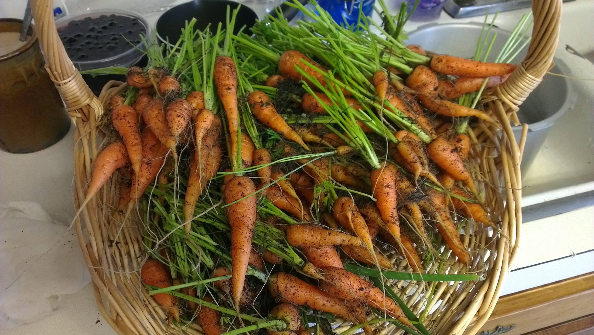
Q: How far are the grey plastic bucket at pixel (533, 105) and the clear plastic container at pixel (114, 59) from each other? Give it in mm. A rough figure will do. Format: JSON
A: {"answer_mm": 607}
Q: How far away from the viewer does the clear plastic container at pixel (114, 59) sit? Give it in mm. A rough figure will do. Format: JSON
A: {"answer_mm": 530}
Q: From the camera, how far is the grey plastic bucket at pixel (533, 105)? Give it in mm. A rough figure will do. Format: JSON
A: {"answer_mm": 643}
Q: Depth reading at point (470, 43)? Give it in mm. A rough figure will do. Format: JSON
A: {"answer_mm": 678}
